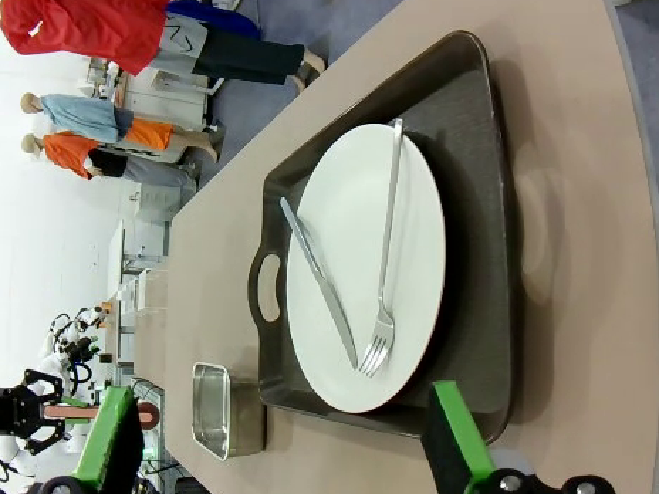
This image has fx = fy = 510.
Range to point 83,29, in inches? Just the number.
76.6

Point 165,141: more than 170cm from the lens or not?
yes

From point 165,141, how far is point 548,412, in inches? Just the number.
162.1

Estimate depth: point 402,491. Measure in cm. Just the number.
39.8

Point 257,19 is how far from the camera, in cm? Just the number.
354.7

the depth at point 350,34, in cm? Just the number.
233.4

